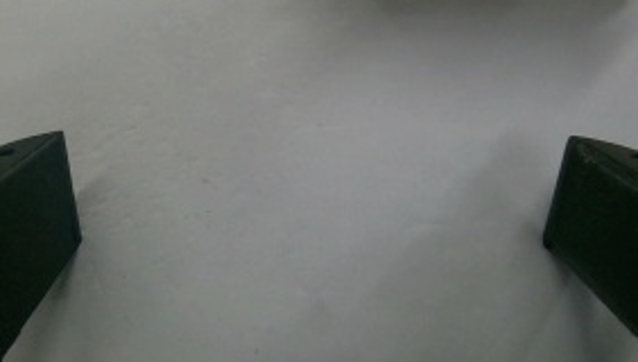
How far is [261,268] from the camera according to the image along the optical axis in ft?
0.31

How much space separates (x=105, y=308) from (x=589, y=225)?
0.274ft

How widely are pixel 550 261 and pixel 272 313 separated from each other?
0.182 feet

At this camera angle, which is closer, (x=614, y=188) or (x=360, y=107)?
(x=614, y=188)

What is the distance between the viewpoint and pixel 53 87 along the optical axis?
0.10 m

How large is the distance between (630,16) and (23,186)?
0.14m

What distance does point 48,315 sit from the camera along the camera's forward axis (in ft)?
0.28

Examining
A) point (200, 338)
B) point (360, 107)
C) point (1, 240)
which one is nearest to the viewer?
point (1, 240)

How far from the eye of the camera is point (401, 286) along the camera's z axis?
95mm

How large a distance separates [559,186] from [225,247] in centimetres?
6.1

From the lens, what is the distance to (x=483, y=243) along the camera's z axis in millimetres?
100

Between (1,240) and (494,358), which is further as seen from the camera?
(494,358)

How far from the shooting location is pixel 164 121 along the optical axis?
0.10 meters

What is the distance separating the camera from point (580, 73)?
4.72 inches

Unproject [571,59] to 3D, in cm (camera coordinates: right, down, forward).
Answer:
(6.0, -2.9, 12.1)

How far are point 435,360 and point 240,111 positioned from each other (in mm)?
63

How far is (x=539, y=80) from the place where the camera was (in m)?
0.12

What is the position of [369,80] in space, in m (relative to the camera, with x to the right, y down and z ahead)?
(0.011, -0.023, 0.113)

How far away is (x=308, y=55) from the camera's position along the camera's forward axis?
114mm

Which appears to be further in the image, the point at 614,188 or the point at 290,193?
the point at 290,193

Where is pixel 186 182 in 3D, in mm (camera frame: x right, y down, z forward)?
(-27, 0, 99)

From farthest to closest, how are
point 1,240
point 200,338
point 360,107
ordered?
1. point 360,107
2. point 200,338
3. point 1,240
